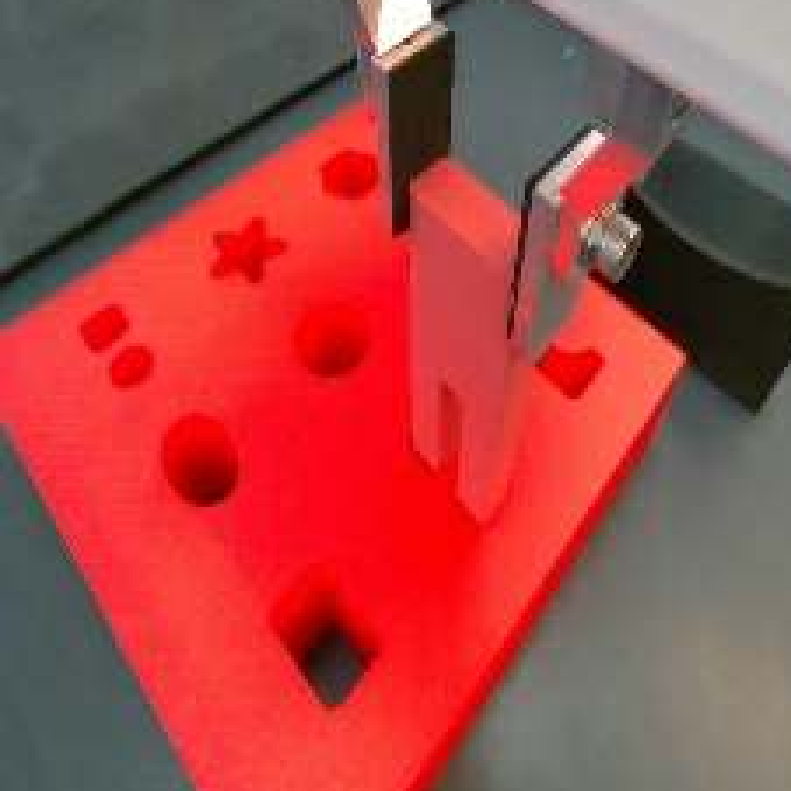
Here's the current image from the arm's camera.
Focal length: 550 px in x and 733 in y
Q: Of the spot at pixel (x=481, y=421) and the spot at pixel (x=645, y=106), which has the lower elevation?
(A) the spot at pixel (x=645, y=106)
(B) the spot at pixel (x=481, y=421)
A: (B) the spot at pixel (x=481, y=421)
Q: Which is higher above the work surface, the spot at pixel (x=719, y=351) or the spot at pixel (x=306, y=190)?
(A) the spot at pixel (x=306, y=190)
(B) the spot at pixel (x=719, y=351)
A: (A) the spot at pixel (x=306, y=190)
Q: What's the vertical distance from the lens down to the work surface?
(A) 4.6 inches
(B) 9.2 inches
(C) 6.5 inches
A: (B) 9.2 inches
